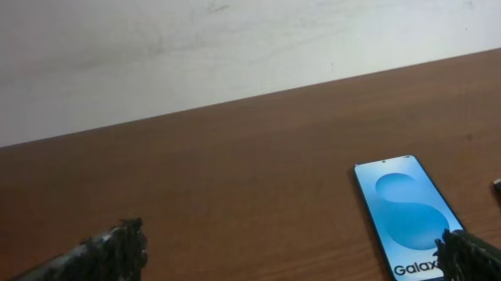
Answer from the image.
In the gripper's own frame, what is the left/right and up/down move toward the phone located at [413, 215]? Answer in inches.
Right by 4.3 inches, down by 5.3 inches.

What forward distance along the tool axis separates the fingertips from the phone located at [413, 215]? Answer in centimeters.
Approx. 16.7 centimeters.

